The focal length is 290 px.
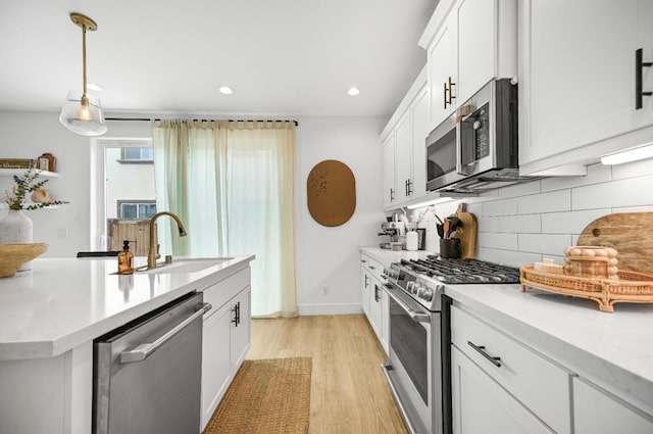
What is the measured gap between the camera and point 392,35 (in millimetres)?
2268

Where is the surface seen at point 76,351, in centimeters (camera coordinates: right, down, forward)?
(-57, 31, 66)

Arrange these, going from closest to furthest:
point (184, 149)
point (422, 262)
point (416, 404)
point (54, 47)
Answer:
point (416, 404), point (422, 262), point (54, 47), point (184, 149)

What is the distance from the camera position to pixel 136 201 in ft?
12.7

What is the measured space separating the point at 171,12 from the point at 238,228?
2.30 metres

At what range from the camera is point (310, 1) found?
6.30 feet

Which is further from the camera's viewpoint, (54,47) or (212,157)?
(212,157)

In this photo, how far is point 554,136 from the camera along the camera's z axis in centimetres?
100

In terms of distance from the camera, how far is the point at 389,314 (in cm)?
203

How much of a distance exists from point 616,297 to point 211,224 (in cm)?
366

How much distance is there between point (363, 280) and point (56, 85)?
13.0ft

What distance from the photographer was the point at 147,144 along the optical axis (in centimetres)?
386

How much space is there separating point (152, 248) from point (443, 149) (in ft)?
6.18

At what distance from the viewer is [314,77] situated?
289 centimetres

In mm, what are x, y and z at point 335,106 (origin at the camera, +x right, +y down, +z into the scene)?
(108, -1370, 3580)

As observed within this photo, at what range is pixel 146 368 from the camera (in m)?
0.89

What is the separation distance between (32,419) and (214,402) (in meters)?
1.14

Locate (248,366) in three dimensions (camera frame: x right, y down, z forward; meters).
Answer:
(-0.65, 1.24, 2.40)

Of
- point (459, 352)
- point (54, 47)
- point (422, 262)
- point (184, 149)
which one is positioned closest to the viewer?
point (459, 352)

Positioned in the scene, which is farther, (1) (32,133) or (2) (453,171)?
(1) (32,133)

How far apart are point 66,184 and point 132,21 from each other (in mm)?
2715

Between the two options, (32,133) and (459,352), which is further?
(32,133)

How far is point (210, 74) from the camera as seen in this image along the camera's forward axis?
2822 mm
